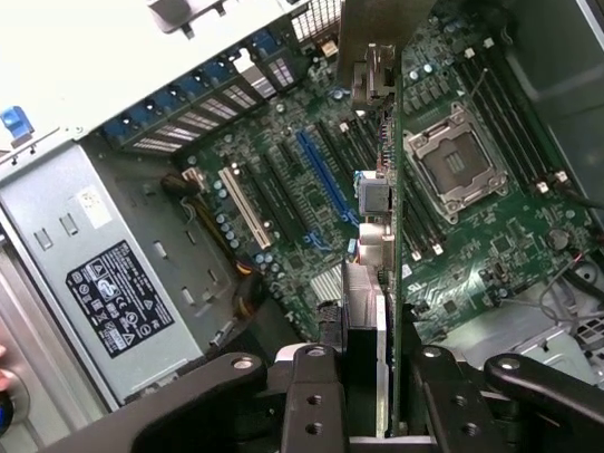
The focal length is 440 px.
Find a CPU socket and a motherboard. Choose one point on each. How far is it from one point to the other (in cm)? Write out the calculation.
CPU socket: pixel (454, 162), depth ≈ 42.3 cm
Motherboard: pixel (490, 229), depth ≈ 42.7 cm
Gap across the image ≈ 7.5 cm
Depth gap = 42.7 - 42.3 = 0.4 cm
Straight-line distance = √(gap across the image² + depth gap²) = √(7.5² + 0.4²) = 7.5 cm
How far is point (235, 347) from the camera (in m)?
0.308
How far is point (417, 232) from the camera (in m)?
0.426
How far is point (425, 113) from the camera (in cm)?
42.4
